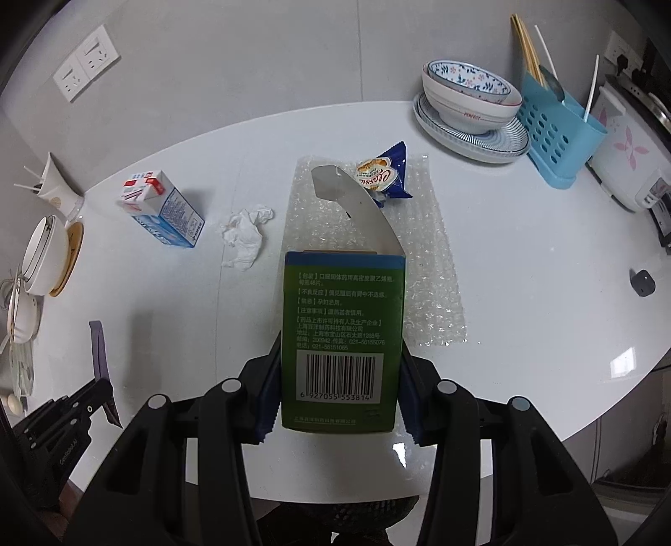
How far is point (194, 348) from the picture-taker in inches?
9.37

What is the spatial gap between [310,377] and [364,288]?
1.53 inches

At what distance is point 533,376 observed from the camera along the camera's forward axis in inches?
7.80

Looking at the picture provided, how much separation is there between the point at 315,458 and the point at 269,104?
0.495 metres

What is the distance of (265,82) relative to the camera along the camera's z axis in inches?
12.56

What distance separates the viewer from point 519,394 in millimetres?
194

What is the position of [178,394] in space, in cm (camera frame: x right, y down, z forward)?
(-17.7, 13.2, 21.9)

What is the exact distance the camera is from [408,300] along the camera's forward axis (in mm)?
241

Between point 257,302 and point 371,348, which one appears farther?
point 257,302

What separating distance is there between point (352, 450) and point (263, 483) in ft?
0.318

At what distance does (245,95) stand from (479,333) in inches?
18.68

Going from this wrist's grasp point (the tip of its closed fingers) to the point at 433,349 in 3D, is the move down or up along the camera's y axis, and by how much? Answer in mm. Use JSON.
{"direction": "down", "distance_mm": 34}

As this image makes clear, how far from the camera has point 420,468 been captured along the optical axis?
0.179 meters

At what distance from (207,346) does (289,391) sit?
0.636ft

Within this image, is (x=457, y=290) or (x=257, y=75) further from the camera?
(x=257, y=75)

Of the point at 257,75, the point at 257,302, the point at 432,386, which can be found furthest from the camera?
the point at 257,75

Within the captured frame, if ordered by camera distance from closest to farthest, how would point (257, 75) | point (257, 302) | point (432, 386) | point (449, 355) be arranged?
point (432, 386) < point (449, 355) < point (257, 302) < point (257, 75)

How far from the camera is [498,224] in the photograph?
26.7 cm

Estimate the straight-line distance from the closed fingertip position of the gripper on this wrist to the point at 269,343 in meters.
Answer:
0.132

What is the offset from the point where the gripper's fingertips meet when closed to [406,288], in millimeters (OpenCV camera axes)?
(62, -22, 116)

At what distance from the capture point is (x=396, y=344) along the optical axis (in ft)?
0.300

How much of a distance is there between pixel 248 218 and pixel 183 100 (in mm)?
302

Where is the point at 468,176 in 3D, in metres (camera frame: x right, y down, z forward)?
(0.169, -0.129, 0.297)

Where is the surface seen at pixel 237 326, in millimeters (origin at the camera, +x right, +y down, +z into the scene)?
(-105, 54, 245)

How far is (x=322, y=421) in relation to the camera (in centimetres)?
8.8

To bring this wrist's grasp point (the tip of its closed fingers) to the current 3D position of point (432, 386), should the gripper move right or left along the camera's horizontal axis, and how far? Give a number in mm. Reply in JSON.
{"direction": "right", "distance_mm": 29}
